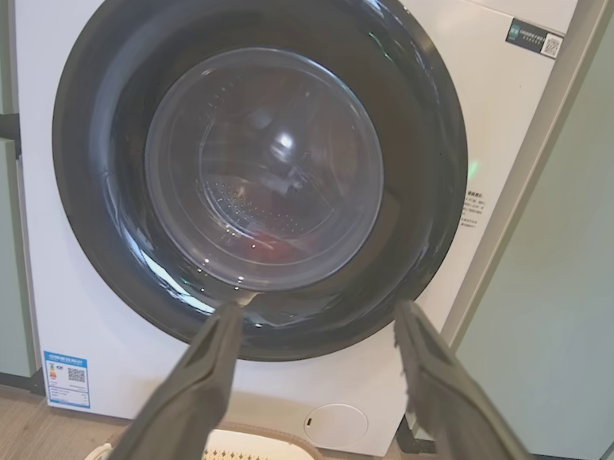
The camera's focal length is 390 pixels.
camera range to the drum:
543 millimeters
the clothes camera range:
562 millimeters
the washing machine door depth estimate:
517 millimeters
width of the drum in scene:
308 millimeters
